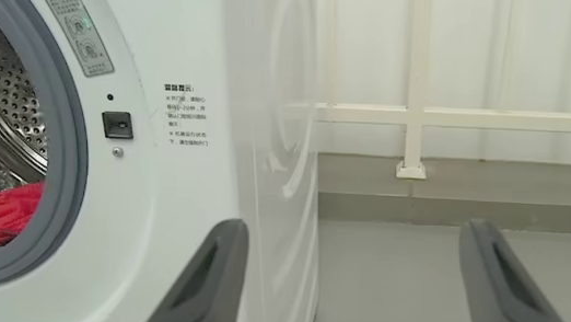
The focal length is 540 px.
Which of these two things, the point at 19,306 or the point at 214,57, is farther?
the point at 19,306

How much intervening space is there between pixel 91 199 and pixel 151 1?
0.182 metres

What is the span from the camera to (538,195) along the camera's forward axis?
120.8 cm

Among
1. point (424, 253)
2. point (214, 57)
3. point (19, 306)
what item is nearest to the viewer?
point (214, 57)

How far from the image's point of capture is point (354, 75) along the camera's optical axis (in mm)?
1247

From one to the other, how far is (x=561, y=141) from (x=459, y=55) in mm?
372

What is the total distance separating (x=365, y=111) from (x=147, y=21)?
892 mm

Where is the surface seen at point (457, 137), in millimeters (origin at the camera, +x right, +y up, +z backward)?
(443, 61, -1354)

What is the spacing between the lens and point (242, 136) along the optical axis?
418mm

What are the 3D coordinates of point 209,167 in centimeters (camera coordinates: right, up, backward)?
(-5.7, -0.4, -40.8)

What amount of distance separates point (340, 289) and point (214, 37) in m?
0.700

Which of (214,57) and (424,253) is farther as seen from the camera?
(424,253)

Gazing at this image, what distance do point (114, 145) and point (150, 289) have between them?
0.404 feet

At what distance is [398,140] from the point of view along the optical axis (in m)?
1.329

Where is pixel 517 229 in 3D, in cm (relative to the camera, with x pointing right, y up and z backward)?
(52.8, -15.6, -118.6)

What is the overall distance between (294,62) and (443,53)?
2.508 feet

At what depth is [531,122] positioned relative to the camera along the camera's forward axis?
117.4 cm

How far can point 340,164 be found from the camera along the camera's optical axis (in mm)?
1329

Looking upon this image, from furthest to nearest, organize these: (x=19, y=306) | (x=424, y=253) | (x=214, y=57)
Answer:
(x=424, y=253) > (x=19, y=306) > (x=214, y=57)

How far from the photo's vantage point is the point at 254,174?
1.507ft

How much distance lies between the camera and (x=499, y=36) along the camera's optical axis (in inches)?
46.90

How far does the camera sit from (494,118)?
1.185 metres
